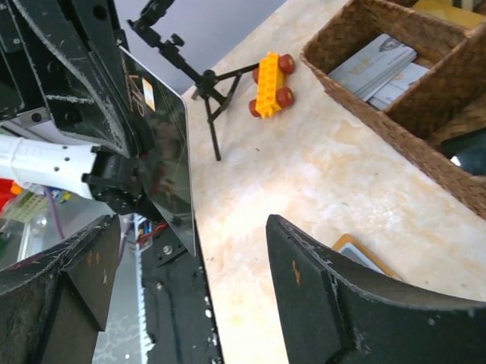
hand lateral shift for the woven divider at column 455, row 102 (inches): 9.6 right
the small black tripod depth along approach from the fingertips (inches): 15.2
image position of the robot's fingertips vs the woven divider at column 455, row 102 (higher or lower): lower
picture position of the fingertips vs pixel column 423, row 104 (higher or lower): lower
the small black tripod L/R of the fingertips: right
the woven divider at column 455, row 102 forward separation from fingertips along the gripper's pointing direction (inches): 7.0
